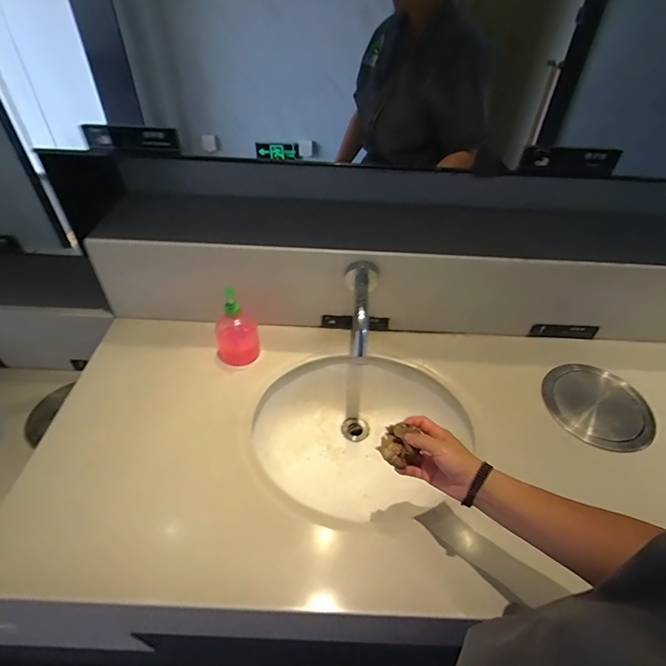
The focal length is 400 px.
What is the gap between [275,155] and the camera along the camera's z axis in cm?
261.3

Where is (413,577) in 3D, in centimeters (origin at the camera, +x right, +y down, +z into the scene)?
(11.4, 34.4, 56.9)

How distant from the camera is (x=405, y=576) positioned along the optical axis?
57.0 cm

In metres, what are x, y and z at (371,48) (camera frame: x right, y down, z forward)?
(0.109, -0.803, 1.139)

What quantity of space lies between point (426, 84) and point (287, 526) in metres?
1.044

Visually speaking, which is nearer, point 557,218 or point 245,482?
point 245,482

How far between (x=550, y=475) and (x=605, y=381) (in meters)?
0.218

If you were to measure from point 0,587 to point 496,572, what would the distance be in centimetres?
65.1

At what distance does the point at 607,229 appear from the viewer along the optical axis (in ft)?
2.960

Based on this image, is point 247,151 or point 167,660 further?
point 247,151

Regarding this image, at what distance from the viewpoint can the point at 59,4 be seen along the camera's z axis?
6.439ft

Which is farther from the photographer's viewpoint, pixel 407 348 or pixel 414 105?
pixel 414 105

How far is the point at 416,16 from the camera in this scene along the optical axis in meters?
0.967

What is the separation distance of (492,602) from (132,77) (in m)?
2.745

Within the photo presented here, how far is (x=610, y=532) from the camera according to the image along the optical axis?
411mm

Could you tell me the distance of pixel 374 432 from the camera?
2.932 ft

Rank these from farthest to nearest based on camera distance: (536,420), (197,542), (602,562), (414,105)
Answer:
(414,105)
(536,420)
(197,542)
(602,562)

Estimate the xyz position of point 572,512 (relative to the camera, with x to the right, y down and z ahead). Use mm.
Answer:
(260, 196, 438)

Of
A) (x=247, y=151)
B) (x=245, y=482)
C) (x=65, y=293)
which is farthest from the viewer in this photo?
(x=247, y=151)

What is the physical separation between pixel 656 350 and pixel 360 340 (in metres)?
0.700

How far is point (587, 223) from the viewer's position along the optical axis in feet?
2.938

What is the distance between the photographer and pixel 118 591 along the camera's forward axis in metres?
0.525

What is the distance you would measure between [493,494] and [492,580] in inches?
7.06
